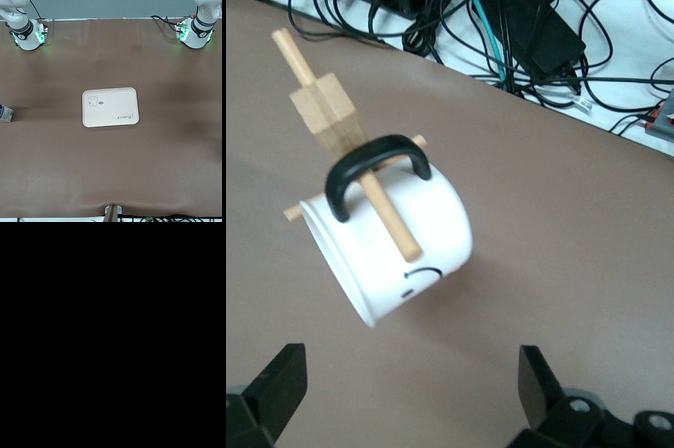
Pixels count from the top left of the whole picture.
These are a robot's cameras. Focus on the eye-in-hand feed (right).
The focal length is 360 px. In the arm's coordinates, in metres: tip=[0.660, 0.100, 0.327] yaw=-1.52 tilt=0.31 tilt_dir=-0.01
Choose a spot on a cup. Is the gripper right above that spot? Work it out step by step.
Cup: at (446, 224)
Spot straight below the gripper: (424, 328)
Offset right in the image ≈ 0.019 m
Offset up in the image ≈ 0.076 m
Image right, in the arm's axes = (cos(yaw), sin(yaw)) = (cos(-1.52), sin(-1.52)) = (0.051, -0.999)
Image up, in the arm's axes = (-sin(yaw), cos(yaw)) = (0.999, 0.051)
Move = offset right × image right + offset up × image up = 0.019 × (0.051, -0.999) + 0.076 × (0.999, 0.051) = (0.077, -0.015) m
Target = tip + move = (0.660, 0.100) + (0.077, -0.015) = (0.737, 0.085) m
Distance to move = √(0.077² + (-0.015)²) = 0.078 m
Lined up (within 0.02 m)? 0.078 ≥ 0.02, so no
